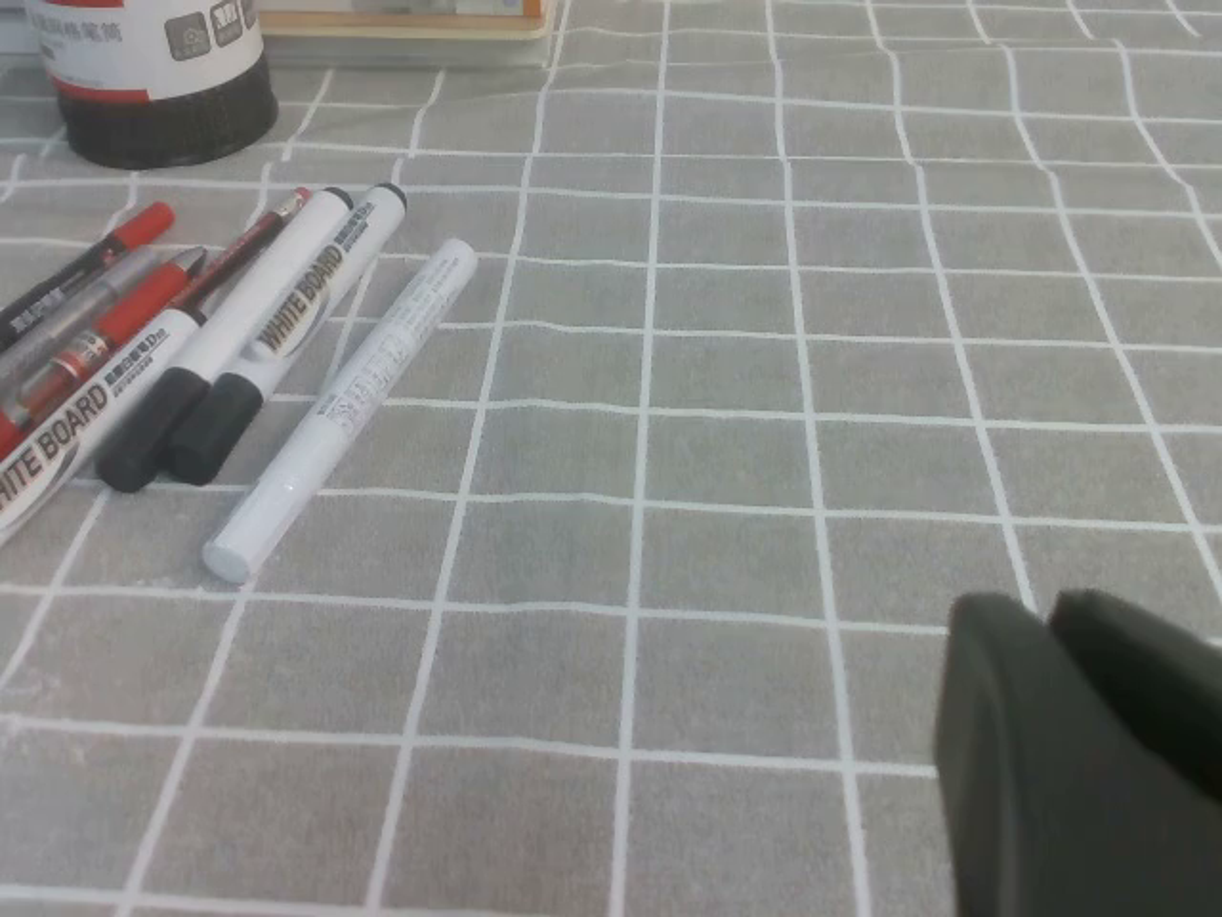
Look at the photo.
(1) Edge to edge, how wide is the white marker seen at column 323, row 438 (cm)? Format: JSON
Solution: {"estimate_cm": 1.5}
